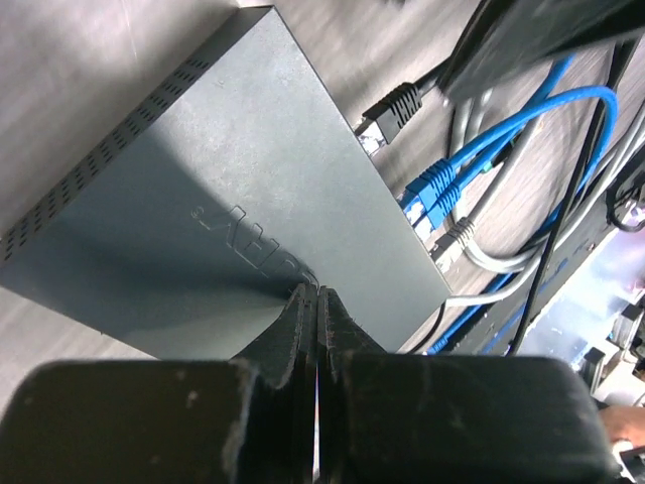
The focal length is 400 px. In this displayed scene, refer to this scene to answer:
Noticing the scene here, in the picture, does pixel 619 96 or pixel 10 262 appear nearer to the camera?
pixel 10 262

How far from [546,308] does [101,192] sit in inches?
18.72

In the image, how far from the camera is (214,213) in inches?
4.70

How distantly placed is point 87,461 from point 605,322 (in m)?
0.859

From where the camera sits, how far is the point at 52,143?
0.109 meters

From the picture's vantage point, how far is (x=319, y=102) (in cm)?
12.0

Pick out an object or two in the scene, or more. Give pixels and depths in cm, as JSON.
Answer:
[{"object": "blue plugs", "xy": [432, 190], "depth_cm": 17.6}, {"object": "switch", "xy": [203, 192], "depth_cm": 11.5}, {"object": "black plug", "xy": [388, 110], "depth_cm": 14.4}, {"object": "grey plug", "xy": [455, 240], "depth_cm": 21.4}]

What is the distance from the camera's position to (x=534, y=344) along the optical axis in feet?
1.622

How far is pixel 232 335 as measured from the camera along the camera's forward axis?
0.478 feet

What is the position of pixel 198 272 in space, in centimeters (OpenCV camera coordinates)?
(-4.0, 0.9, 12.6)

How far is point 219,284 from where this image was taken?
13.2 centimetres

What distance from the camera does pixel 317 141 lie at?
126mm

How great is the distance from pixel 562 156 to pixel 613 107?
5.8 centimetres

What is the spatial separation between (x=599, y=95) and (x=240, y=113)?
210mm

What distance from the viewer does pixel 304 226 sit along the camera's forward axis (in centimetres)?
13.8

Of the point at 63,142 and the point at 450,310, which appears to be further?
the point at 450,310

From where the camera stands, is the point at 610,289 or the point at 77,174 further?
the point at 610,289

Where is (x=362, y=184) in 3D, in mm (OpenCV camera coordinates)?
(14, -22, 142)
